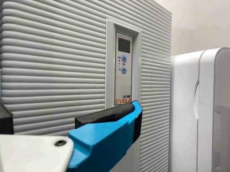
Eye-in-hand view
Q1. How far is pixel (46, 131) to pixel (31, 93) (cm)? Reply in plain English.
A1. My estimate is 3.7 cm.

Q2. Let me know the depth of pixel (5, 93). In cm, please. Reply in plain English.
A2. About 12.5 cm from the camera.

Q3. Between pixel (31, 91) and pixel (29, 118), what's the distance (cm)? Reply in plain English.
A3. They're about 2.2 cm apart.

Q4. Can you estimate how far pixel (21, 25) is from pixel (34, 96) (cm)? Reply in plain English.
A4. Approximately 5.8 cm.

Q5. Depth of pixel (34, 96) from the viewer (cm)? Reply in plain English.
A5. It's 13.7 cm away.

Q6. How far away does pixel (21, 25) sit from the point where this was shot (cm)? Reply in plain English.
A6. Its depth is about 12.9 cm.

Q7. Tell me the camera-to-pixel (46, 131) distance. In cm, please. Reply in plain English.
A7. 14.4 cm or so.

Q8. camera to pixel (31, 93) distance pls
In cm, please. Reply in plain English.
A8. Roughly 13.6 cm from the viewpoint.

